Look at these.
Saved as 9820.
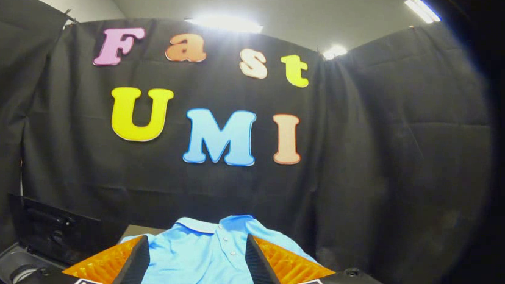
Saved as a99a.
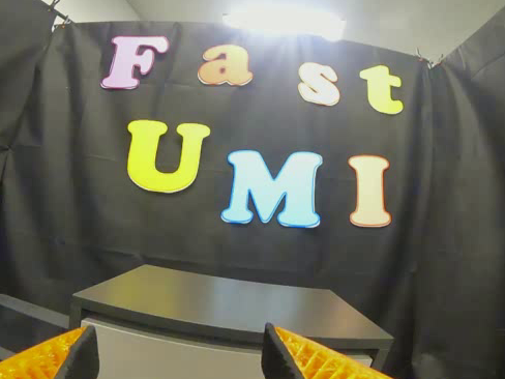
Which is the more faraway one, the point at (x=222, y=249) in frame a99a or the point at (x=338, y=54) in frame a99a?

the point at (x=338, y=54) in frame a99a

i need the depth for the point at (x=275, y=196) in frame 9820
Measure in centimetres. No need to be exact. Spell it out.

one hundred two centimetres

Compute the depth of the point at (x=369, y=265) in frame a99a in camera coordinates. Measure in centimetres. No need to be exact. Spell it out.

one hundred fifteen centimetres

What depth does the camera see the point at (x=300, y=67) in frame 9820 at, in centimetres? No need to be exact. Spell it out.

one hundred twenty centimetres

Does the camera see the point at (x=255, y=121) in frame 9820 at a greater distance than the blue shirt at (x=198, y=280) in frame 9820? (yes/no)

yes

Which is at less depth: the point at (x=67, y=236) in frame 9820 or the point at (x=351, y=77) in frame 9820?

the point at (x=67, y=236) in frame 9820

